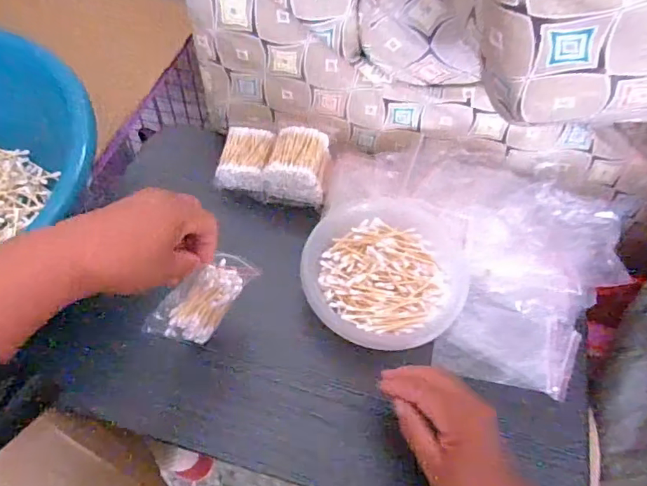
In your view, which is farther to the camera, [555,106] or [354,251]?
[354,251]

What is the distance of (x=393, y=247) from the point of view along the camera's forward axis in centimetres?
52.7

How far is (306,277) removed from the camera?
1.621 feet

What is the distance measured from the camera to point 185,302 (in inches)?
18.16

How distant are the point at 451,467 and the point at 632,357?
34.9 cm

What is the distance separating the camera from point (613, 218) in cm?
55.4

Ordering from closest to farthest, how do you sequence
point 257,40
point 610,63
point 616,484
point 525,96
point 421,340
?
point 610,63, point 525,96, point 421,340, point 257,40, point 616,484

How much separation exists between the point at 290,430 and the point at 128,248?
0.294 meters

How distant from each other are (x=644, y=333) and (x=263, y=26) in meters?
0.602

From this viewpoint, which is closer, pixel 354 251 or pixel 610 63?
pixel 610 63

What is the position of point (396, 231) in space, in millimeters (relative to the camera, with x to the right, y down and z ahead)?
(82, -12, 541)

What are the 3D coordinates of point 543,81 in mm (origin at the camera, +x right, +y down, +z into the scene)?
(161, -118, 354)

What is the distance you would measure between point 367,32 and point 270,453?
0.459 metres

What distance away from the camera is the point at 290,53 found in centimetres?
53.8

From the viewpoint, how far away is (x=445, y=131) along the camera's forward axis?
23.54 inches

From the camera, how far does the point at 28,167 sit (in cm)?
59.1

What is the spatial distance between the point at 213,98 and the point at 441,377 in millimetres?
434

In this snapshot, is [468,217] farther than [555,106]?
Yes

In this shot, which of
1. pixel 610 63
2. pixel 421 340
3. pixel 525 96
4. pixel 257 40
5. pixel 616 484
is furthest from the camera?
pixel 616 484

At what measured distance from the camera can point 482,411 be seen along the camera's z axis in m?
0.484

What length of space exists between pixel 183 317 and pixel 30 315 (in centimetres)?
18.4

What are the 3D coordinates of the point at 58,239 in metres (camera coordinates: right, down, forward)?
(-0.171, -0.002, 0.311)

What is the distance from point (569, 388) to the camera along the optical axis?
0.497 metres
